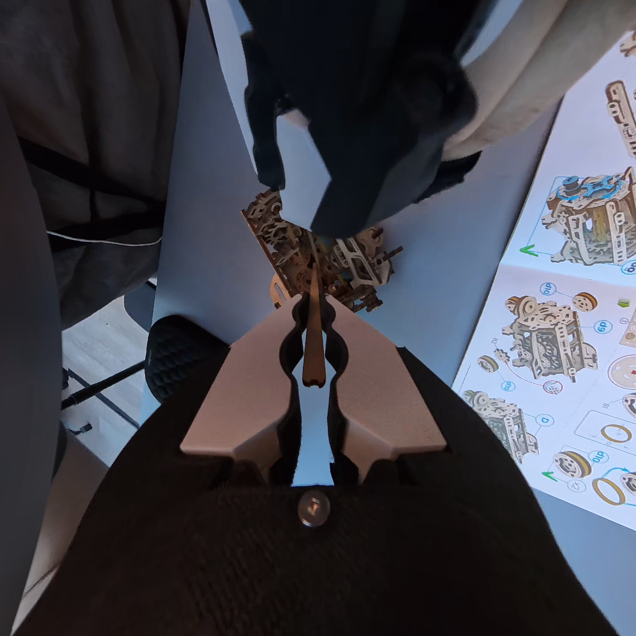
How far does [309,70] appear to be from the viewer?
43 millimetres

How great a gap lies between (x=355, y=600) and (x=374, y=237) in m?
0.172

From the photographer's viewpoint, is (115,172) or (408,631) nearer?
(408,631)

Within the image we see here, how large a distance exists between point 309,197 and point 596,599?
13.69 inches

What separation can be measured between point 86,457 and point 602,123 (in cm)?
36.2

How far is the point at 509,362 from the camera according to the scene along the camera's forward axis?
186mm

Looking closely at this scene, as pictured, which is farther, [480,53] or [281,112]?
[281,112]

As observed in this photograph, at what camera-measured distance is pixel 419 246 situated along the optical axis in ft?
0.637

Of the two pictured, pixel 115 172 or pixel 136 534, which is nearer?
pixel 136 534

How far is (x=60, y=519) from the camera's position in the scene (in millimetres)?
147

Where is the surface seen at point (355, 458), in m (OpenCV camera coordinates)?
(0.010, 0.038, 0.074)

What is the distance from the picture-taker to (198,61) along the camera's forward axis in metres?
0.228

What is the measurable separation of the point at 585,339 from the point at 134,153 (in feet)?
1.167

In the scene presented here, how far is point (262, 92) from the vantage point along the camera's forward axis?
0.288ft

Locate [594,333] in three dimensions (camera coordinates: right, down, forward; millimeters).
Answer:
(166, 9, 163)

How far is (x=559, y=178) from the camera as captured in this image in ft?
0.504

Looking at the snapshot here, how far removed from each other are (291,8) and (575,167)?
0.615 feet

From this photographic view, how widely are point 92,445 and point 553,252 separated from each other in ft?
9.850

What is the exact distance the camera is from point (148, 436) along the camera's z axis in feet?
0.219

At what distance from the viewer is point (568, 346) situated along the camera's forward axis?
0.170 m

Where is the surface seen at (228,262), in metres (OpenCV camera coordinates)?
(-0.088, -0.055, 0.268)

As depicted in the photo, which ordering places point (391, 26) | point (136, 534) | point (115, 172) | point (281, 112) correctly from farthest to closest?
point (115, 172) → point (281, 112) → point (136, 534) → point (391, 26)

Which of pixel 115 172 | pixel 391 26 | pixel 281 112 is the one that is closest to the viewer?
pixel 391 26
